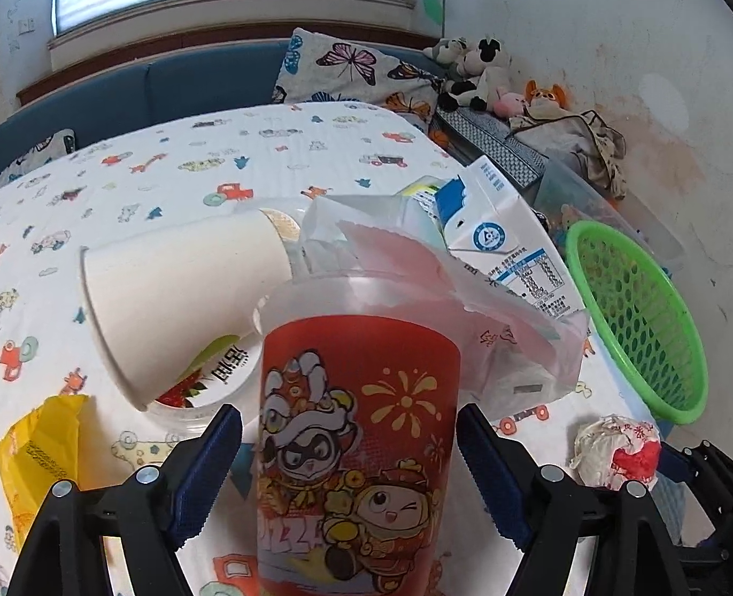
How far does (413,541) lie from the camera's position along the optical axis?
74 mm

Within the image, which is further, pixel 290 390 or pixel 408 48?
pixel 408 48

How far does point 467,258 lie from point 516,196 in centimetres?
3.6

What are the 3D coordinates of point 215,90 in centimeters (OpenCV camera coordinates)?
(-50.5, -73.4, 88.6)

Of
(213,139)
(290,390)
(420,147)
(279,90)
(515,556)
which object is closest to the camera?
(290,390)

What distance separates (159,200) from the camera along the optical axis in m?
0.251

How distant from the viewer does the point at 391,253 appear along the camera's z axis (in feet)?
0.329

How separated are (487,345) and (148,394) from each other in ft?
0.438

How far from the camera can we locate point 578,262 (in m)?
0.270

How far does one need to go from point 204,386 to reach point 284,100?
3.605 feet

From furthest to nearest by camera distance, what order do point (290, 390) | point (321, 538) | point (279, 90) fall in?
point (279, 90) > point (290, 390) > point (321, 538)

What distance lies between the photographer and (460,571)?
11.1 centimetres

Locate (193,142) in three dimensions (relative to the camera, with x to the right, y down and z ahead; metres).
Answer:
(-0.210, -0.199, 0.336)

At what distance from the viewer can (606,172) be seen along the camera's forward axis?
74.1 centimetres

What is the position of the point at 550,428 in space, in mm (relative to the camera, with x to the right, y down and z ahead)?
(115, 78, 168)

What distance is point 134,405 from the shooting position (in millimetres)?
98

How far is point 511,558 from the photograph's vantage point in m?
0.116

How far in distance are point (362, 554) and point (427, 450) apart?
3.6 centimetres

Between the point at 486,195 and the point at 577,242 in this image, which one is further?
the point at 577,242

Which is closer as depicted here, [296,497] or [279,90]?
[296,497]

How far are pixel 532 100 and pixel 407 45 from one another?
2.383ft

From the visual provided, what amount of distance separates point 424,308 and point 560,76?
1285 mm

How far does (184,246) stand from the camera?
11.1 cm
